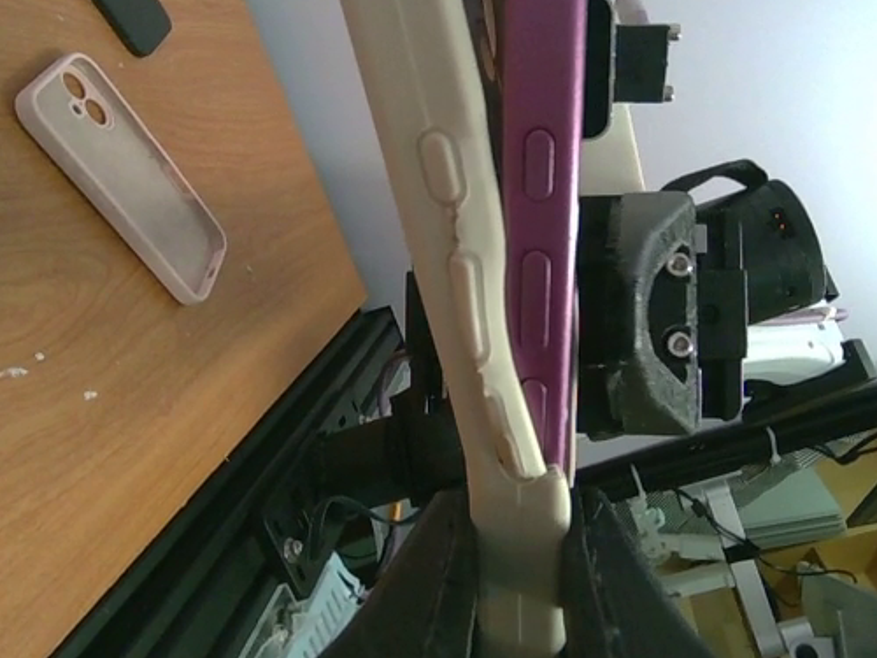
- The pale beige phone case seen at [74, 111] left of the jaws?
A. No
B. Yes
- B
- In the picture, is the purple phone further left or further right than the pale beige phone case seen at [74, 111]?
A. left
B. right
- B
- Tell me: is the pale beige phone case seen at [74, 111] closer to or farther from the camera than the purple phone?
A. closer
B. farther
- B
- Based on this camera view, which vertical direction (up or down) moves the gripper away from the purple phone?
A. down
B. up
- A
